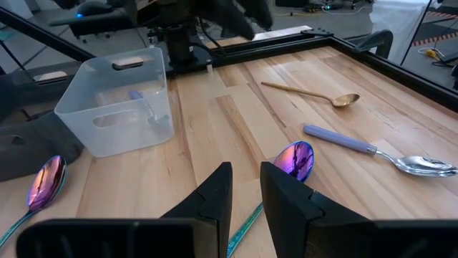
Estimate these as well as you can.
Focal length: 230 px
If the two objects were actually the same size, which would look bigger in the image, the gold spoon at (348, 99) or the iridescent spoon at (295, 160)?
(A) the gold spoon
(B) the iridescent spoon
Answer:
(B)
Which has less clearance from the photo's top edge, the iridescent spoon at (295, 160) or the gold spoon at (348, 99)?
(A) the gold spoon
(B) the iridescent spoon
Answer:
(A)
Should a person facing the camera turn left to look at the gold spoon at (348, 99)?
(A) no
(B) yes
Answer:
(B)
